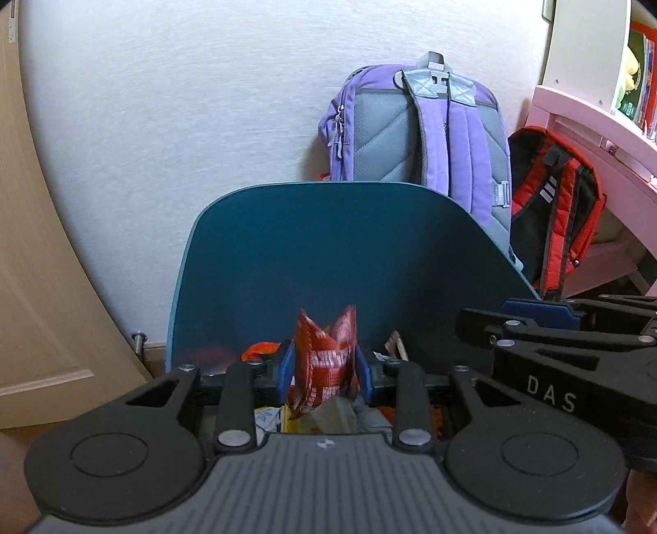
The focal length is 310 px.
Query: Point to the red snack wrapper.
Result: (324, 362)
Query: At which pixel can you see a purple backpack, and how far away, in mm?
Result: (415, 131), 394 millimetres
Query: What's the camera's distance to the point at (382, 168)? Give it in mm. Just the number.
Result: 416
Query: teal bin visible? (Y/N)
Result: Y
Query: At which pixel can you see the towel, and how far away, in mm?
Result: Not in this picture
